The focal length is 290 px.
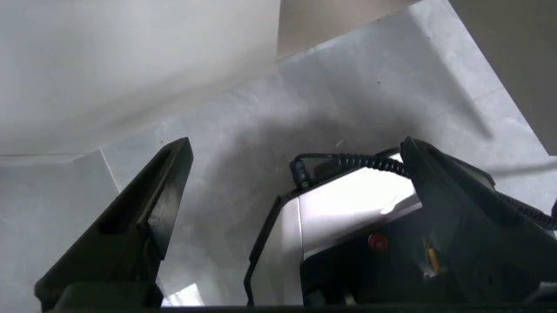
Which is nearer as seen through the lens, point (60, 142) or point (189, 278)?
point (60, 142)

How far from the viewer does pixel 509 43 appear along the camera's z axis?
0.490 meters

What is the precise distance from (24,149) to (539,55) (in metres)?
0.770

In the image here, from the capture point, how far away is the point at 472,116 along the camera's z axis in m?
0.685

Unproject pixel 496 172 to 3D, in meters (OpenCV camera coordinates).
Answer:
(0.553, 0.032, 0.704)

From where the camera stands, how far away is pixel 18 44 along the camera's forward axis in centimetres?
16.7

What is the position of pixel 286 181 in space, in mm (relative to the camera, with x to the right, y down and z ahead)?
(21, 49, 652)

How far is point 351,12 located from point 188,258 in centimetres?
62.1

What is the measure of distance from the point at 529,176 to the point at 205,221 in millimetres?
821

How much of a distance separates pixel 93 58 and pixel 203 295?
602 millimetres

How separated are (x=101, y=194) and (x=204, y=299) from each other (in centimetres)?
33.6

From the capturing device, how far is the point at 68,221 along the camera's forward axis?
463 mm

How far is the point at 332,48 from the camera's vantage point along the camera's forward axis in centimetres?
62.7

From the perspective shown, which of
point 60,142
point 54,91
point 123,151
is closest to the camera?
point 54,91

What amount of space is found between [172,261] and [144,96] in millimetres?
429

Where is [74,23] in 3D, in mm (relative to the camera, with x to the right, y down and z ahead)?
(-124, -83, 170)

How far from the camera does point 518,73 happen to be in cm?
51.2

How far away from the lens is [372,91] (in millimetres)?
650

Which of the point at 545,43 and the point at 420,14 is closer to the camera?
the point at 545,43

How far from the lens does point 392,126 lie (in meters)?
0.666

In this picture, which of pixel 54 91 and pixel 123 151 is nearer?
pixel 54 91

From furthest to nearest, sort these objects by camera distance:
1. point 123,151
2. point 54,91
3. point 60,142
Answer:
point 123,151, point 60,142, point 54,91

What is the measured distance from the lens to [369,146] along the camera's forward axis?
2.184 ft
